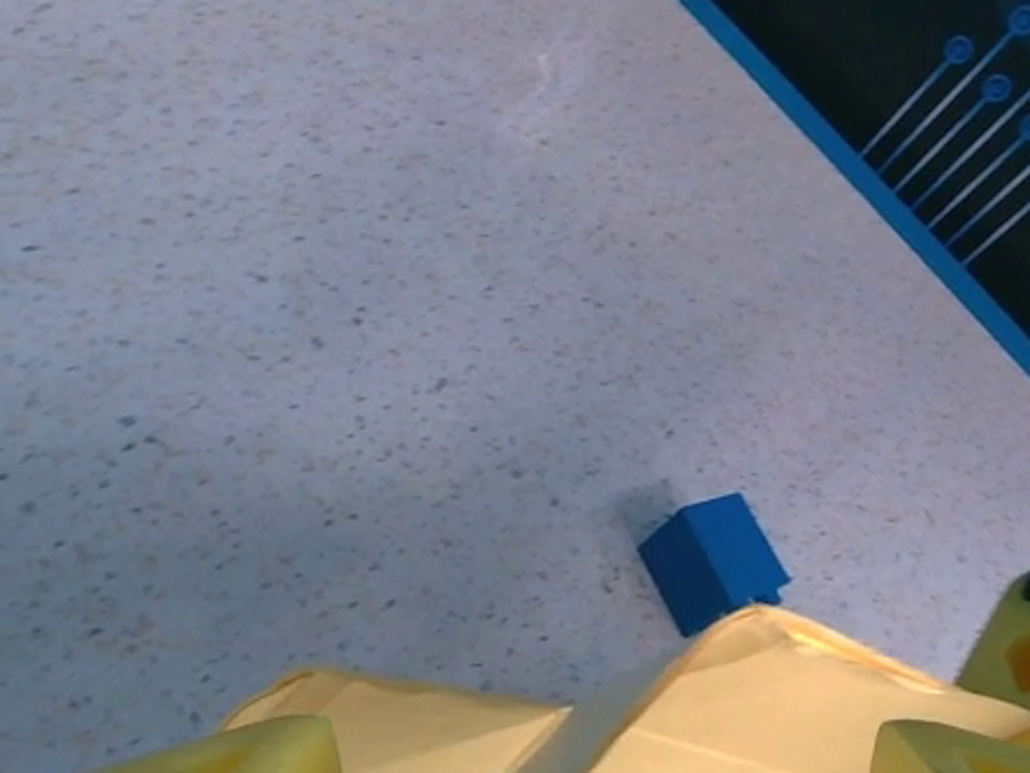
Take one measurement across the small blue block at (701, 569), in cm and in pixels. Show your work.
Physical span ≈ 4.3 cm
Endpoints: (659, 591), (765, 538)
Span in pixels = √((765 - 659)² + (591 - 538)²) = 119 px
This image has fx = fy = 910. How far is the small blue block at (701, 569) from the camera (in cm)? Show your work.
Depth = focal length · physical span / span in pixels = 910 · 4.3 / 119 = 32.9 cm
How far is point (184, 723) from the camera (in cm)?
23.3
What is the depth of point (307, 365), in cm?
31.4
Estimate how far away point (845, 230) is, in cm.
57.5
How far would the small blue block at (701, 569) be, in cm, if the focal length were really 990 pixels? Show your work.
Depth = focal length · physical span / span in pixels = 990 · 4.3 / 119 = 35.8 cm
